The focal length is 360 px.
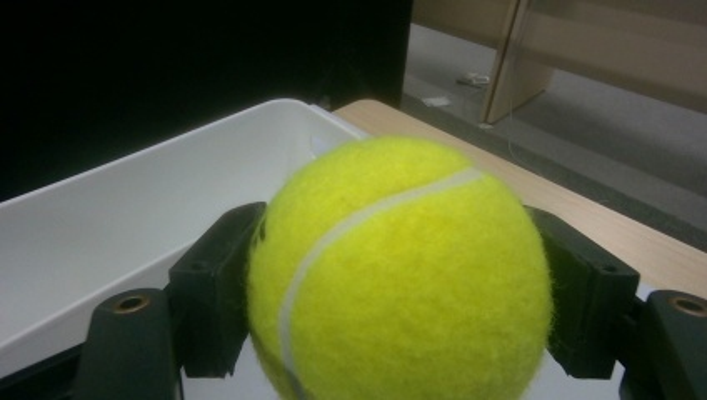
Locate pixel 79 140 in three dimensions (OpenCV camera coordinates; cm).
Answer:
(-76.0, -16.3, 99.9)

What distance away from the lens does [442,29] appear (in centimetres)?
165.0

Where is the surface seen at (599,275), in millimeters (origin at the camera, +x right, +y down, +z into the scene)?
(45, 14, 66)

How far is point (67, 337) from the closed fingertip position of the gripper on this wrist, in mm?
141

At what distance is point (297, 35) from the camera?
1.287 meters

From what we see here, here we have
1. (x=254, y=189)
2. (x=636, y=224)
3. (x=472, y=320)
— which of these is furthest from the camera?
(x=636, y=224)

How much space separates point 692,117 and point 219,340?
2388 millimetres

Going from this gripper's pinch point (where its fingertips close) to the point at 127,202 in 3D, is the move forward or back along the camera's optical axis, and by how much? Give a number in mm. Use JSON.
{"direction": "forward", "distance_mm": 120}

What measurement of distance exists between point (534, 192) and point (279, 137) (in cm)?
26.1

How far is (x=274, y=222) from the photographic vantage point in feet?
0.220

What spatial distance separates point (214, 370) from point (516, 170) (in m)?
0.395

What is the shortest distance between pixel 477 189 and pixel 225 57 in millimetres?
1261

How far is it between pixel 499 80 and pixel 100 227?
1.638 m

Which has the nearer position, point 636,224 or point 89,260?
point 89,260

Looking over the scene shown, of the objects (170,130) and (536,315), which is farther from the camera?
(170,130)

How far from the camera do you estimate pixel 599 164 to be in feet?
4.819

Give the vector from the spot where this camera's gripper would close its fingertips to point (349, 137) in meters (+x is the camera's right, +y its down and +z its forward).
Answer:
(-0.011, -0.049, 0.133)

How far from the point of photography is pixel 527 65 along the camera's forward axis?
5.386ft

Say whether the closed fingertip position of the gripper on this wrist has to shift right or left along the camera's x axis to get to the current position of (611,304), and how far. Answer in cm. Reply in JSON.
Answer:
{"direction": "right", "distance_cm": 3.9}

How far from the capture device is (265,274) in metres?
0.064

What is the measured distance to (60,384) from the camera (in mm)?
55

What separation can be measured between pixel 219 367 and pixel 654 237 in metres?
0.390

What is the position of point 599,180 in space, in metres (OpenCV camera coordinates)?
(0.952, -0.073, 1.391)

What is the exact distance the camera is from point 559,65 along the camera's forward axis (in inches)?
55.32

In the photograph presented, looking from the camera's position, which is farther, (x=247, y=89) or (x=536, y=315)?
(x=247, y=89)

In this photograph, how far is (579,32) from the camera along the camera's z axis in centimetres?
130.7

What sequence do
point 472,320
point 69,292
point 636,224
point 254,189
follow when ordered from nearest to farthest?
1. point 472,320
2. point 69,292
3. point 254,189
4. point 636,224
